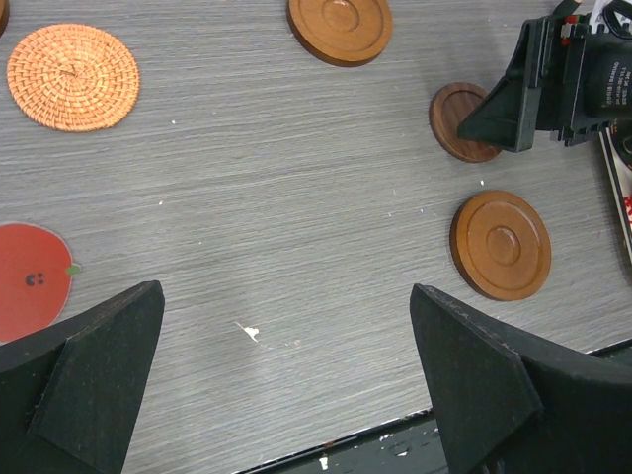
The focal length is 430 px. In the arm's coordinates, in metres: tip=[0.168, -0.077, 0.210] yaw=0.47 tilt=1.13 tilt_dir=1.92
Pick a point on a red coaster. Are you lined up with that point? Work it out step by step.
Red coaster: at (8, 281)
Where the gripper would land if lowered straight down: (224, 321)
Offset right in the image ≈ -0.156 m
Offset up in the image ≈ 0.026 m
Image right, in the arm's axes = (cos(yaw), sin(yaw)) = (cos(0.47), sin(0.47)) = (0.892, 0.453)
Image up, in the arm's axes = (-sin(yaw), cos(yaw)) = (-0.453, 0.892)
Move = offset right × image right + offset up × image up = -0.156 × (0.892, 0.453) + 0.026 × (-0.453, 0.892) = (-0.151, -0.047) m
New position = tip + move = (0.168, -0.077) + (-0.151, -0.047) = (0.017, -0.124) m
Distance to move = √((-0.151)² + (-0.047)²) = 0.158 m
Lined up (within 0.02 m)? 0.158 ≥ 0.02, so no
